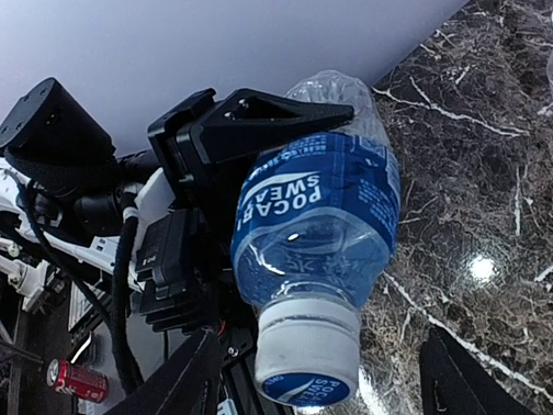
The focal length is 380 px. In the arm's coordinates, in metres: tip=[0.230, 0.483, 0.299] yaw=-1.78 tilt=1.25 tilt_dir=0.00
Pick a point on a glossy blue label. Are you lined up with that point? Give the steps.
Glossy blue label: at (293, 389)
Spot straight below the gripper: (322, 347)
Gap right in the picture ≈ -0.010 m
Gap up in the picture ≈ -0.011 m
Picture right, in the arm's axes = (cos(yaw), sin(yaw)) = (cos(-1.78), sin(-1.78)) = (-0.208, -0.978)
Picture up, in the arm's axes = (-sin(yaw), cos(yaw)) = (0.978, -0.208)
Move = gap right × picture right + gap up × picture up = -0.010 × (-0.208, -0.978) + (-0.011) × (0.978, -0.208) = (-0.009, 0.012) m
New position = tip + move = (0.230, 0.483) + (-0.009, 0.012) = (0.221, 0.495) m
Distance to move = √((-0.009)² + 0.012²) = 0.015 m
Lined up (within 0.02 m)? 0.015 < 0.02, so yes
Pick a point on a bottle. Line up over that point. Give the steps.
Bottle: at (313, 243)
Spot straight below the gripper: (322, 347)
Gap right in the picture ≈ -0.005 m
Gap up in the picture ≈ 0.036 m
Picture right, in the arm's axes = (cos(yaw), sin(yaw)) = (cos(-1.78), sin(-1.78)) = (-0.208, -0.978)
Picture up, in the arm's axes = (-sin(yaw), cos(yaw)) = (0.978, -0.208)
Move = gap right × picture right + gap up × picture up = -0.005 × (-0.208, -0.978) + 0.036 × (0.978, -0.208) = (0.036, -0.003) m
New position = tip + move = (0.230, 0.483) + (0.036, -0.003) = (0.266, 0.480) m
Distance to move = √(0.036² + (-0.003)²) = 0.036 m
Lined up to begin with (within 0.02 m)? 0.036 ≥ 0.02, so no
